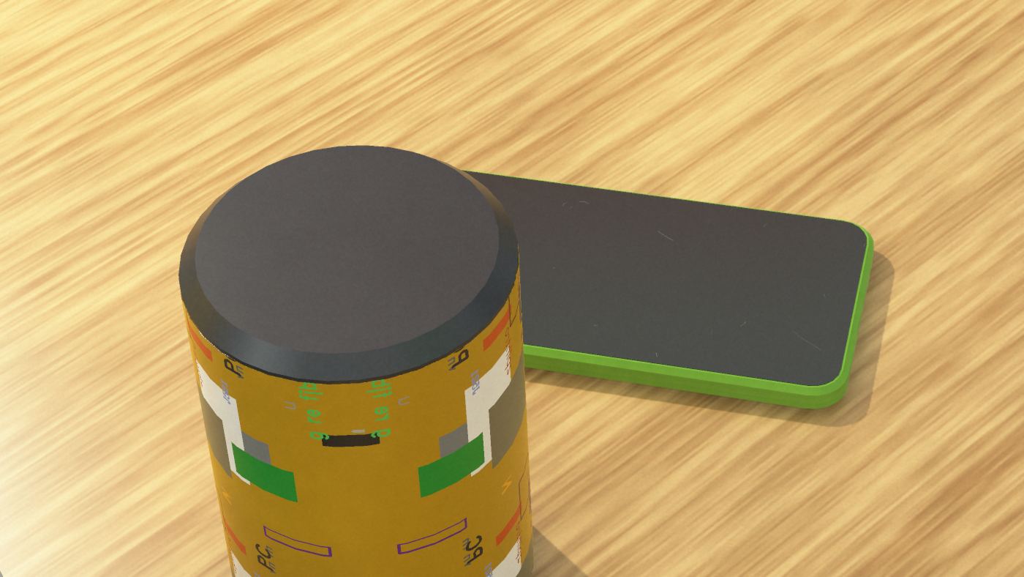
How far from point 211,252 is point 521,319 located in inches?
2.74

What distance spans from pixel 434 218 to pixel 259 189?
41 mm

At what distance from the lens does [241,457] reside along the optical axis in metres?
0.541

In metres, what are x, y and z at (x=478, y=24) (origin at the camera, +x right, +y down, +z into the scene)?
(-0.010, -0.082, 0.766)

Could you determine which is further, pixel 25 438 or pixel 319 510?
pixel 25 438

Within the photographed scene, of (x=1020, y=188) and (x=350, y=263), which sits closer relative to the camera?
(x=350, y=263)

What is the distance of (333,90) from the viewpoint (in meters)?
0.745

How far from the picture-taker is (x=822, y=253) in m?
0.674

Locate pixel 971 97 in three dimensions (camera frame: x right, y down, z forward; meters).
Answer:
(0.136, -0.057, 0.732)

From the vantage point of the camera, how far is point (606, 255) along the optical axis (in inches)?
26.64

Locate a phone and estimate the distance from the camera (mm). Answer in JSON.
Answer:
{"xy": [687, 291], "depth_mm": 665}

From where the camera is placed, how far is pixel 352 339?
513 mm

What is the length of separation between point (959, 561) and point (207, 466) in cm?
19.2

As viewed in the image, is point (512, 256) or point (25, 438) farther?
point (25, 438)

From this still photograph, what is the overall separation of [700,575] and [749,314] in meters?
0.084

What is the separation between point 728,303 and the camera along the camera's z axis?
0.661 m

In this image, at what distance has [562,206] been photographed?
0.692 m

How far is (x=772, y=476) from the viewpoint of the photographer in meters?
0.627
